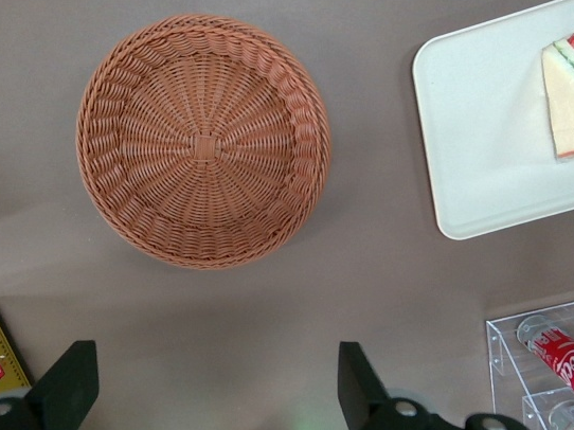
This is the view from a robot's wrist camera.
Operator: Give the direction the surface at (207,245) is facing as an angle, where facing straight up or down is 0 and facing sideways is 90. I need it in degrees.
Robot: About 57 degrees.
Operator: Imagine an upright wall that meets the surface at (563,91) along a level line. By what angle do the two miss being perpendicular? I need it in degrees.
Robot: About 86 degrees.
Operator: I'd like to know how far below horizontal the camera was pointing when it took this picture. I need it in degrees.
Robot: About 71 degrees.
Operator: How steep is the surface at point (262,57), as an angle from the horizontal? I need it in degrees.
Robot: About 66 degrees.
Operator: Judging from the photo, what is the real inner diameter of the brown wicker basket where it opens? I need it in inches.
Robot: About 10.7 in.
